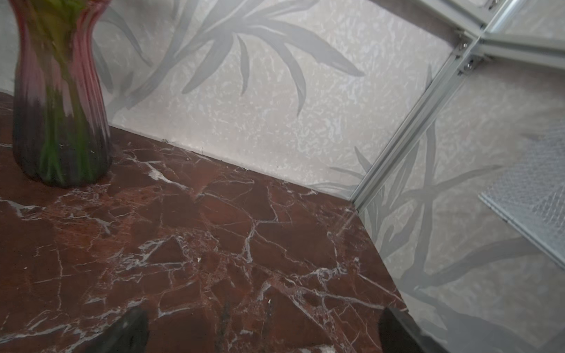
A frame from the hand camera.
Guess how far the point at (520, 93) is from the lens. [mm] 404 mm or so.
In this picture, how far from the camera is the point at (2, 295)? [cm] About 18.1 cm from the camera.
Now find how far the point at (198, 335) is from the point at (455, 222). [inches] Around 17.4 in, point to point.
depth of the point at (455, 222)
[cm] About 43.3 cm from the camera.
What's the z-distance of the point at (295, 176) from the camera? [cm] Roughly 59.1 cm from the viewpoint.
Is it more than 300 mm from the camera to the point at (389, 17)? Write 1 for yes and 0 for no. 1
